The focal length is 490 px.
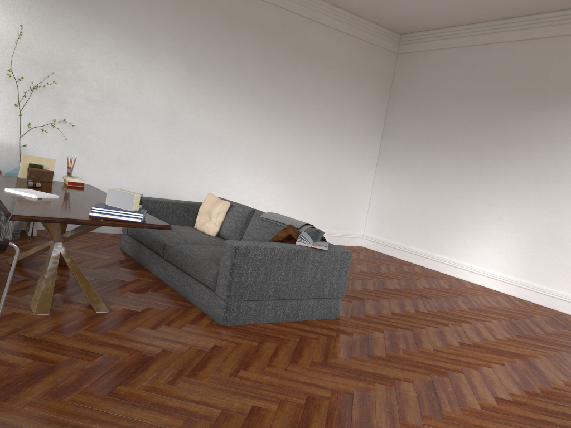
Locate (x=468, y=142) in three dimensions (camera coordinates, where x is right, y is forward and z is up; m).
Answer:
(2.89, 7.83, 1.31)

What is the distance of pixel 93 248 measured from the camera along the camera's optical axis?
5.66 meters

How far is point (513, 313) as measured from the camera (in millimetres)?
5959

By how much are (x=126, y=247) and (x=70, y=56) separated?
2.47 meters

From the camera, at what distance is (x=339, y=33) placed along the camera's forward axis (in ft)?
27.2

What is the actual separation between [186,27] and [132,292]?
4138 millimetres

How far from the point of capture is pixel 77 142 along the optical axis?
628 cm

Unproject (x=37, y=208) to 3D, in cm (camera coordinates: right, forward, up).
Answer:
(-164, 326, 11)

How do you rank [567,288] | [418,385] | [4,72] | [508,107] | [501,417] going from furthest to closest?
1. [508,107]
2. [567,288]
3. [4,72]
4. [418,385]
5. [501,417]

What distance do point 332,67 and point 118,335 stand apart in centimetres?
637

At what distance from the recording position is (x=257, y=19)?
24.2 feet

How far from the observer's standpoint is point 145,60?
6564 mm

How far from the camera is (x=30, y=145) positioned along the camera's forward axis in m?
5.99

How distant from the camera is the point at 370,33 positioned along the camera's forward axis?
8.65 metres

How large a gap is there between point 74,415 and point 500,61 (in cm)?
749

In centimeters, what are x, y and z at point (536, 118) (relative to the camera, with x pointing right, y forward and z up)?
(354, 697, 150)

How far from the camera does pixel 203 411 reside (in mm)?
2533

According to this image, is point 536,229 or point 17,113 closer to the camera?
point 17,113

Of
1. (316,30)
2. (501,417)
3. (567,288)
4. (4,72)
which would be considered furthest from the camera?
(316,30)

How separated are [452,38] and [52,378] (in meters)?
7.86

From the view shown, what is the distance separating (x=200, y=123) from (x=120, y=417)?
17.8ft

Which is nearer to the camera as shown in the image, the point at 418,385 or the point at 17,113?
the point at 418,385

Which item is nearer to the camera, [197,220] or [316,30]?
[197,220]
